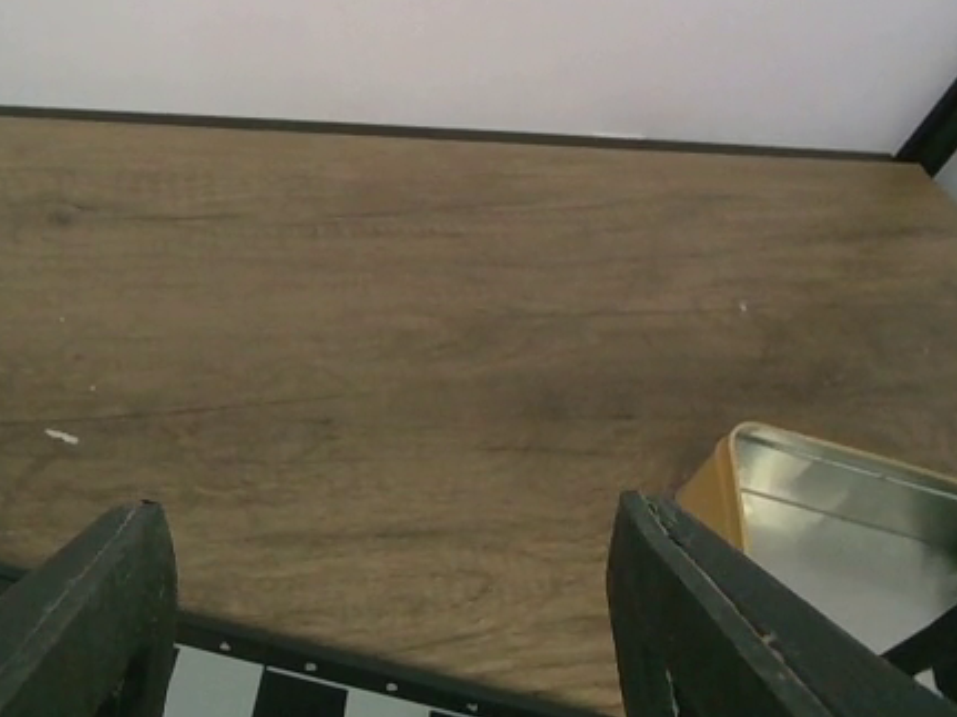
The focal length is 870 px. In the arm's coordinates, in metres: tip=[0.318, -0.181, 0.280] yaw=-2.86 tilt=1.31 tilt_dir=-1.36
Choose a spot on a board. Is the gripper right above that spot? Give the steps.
Board: pixel (254, 695)
Going straight down, the gripper lands: below the picture
Gap right in the picture ≈ 0.011 m
Gap up in the picture ≈ 0.081 m
Picture right, in the arm's axes = (cos(yaw), sin(yaw)) = (cos(-2.86), sin(-2.86)) = (-0.961, -0.278)
Picture up, in the arm's axes = (-sin(yaw), cos(yaw)) = (0.278, -0.961)
Move = gap right · picture right + gap up · picture up = 0.011 · (-0.961, -0.278) + 0.081 · (0.278, -0.961) = (0.012, -0.081) m
Goal = tip + move = (0.318, -0.181) + (0.012, -0.081) = (0.330, -0.262) m
Length of the move = √(0.012² + (-0.081)²) = 0.082 m
Lined up (within 0.02 m)? 0.082 ≥ 0.02, so no
